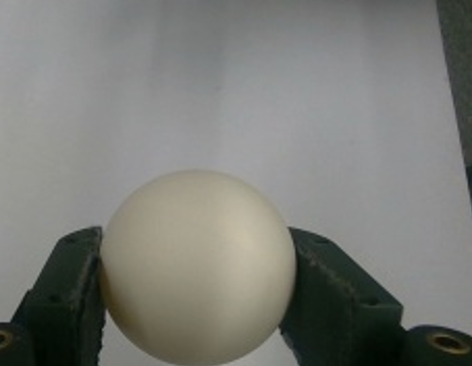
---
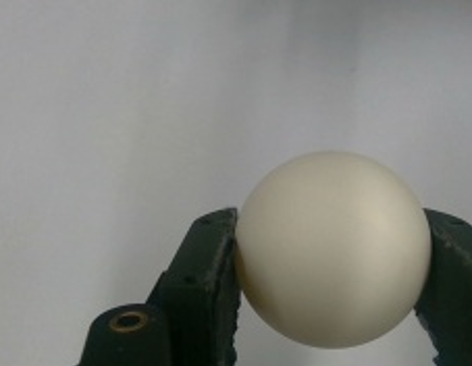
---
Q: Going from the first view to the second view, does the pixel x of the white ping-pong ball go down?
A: no
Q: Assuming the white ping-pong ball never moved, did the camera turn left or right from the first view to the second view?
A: left
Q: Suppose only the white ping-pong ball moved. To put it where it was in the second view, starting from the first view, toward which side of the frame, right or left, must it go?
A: right
